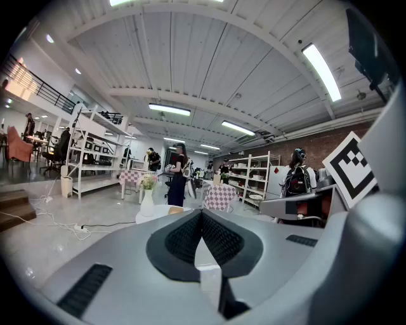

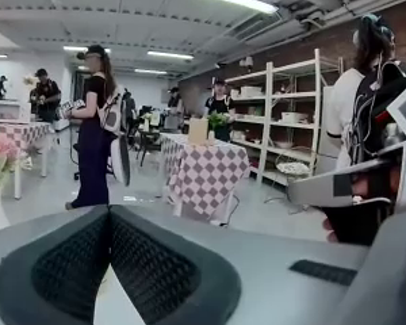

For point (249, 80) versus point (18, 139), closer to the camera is point (18, 139).
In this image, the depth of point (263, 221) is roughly 2.44m.
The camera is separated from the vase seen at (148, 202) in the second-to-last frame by 0.60m.
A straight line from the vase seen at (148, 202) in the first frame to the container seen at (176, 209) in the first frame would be 0.24m long.
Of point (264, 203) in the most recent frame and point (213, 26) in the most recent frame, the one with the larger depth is point (213, 26) in the most recent frame.
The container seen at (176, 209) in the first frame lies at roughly 0.74m from the camera.
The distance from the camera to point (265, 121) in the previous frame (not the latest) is 2.65m.
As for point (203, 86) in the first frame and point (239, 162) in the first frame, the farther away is point (239, 162) in the first frame.
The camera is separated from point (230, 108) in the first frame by 2.47m.
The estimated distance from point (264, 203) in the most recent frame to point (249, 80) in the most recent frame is 2.52m.
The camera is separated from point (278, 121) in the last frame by 3.47m.
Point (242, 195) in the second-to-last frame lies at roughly 3.87m from the camera.
